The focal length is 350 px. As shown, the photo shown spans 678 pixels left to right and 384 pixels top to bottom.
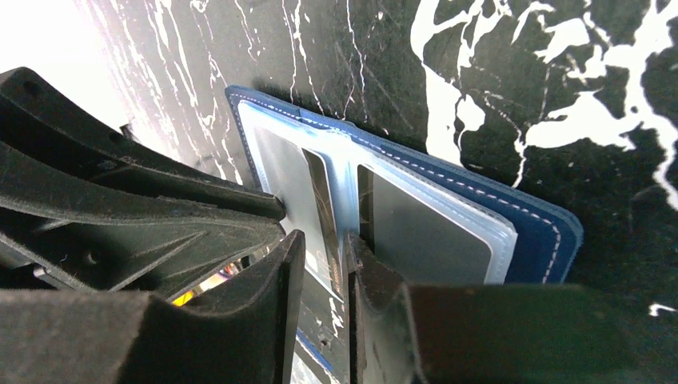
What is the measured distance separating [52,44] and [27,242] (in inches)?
20.27

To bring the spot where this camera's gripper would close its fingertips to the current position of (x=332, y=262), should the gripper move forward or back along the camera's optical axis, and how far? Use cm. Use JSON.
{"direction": "forward", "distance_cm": 2.0}

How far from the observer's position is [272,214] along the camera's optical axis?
0.177 meters

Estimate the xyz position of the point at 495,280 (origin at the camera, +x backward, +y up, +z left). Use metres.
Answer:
(-0.093, -0.023, -0.042)

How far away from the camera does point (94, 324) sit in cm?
3.1

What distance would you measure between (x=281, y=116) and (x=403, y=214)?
0.068 m

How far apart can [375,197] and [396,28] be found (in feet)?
0.171

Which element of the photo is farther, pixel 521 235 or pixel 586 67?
pixel 521 235

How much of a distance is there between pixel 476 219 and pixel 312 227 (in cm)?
9.1

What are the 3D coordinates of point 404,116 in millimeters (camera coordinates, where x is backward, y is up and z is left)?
(-102, 23, -19)

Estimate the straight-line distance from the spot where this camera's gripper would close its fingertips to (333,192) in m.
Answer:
0.023

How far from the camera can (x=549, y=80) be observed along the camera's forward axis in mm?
69

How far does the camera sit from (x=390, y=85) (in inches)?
3.98

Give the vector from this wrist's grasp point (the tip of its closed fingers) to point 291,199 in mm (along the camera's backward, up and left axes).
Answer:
(-22, 16, 16)

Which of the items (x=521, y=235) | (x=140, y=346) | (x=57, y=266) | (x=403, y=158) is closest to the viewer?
(x=140, y=346)

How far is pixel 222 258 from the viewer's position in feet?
0.550

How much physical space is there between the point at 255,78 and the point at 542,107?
12.6 cm

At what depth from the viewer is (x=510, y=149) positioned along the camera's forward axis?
8.2 centimetres

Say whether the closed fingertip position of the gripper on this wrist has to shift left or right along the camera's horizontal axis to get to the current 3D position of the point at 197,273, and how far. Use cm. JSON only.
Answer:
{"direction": "left", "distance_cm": 6.1}

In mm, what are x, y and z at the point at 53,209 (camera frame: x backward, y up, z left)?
(-115, -5, 96)

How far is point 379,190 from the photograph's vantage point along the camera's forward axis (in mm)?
115

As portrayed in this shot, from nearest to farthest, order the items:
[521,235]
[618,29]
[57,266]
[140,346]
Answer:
[140,346], [618,29], [521,235], [57,266]

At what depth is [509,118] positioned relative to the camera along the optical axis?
0.258ft

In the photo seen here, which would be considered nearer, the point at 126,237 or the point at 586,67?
the point at 586,67

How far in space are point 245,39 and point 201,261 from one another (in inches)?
4.09

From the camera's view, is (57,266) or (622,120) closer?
(622,120)

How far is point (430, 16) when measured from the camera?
0.082 metres
